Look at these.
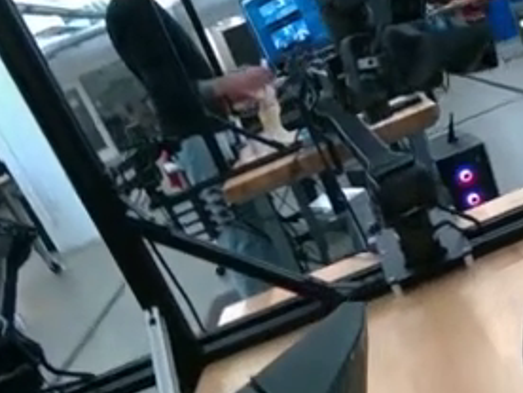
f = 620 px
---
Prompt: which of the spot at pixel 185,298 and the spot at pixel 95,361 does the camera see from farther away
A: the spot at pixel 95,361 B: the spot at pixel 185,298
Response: A: the spot at pixel 95,361

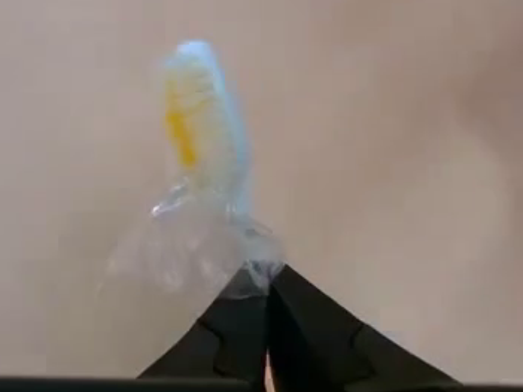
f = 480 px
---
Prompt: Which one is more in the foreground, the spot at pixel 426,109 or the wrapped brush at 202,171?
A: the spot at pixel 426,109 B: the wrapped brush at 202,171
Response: B: the wrapped brush at 202,171

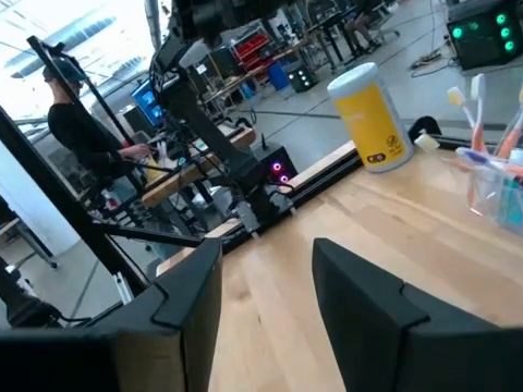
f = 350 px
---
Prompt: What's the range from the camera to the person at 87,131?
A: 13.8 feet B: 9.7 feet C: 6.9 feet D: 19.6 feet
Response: C: 6.9 feet

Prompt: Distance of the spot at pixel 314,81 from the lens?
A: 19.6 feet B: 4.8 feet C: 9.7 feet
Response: A: 19.6 feet

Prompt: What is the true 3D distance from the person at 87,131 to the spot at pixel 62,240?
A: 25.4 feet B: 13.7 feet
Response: B: 13.7 feet

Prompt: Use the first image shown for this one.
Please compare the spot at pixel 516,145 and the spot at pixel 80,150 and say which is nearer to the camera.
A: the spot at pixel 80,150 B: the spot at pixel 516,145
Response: A: the spot at pixel 80,150

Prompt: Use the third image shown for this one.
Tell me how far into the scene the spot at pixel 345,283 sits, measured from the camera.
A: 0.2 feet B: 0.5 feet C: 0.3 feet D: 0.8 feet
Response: C: 0.3 feet

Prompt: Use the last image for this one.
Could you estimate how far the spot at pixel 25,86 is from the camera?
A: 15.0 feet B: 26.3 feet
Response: A: 15.0 feet

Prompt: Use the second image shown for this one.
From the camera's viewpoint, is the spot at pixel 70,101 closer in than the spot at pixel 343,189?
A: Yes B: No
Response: A: Yes

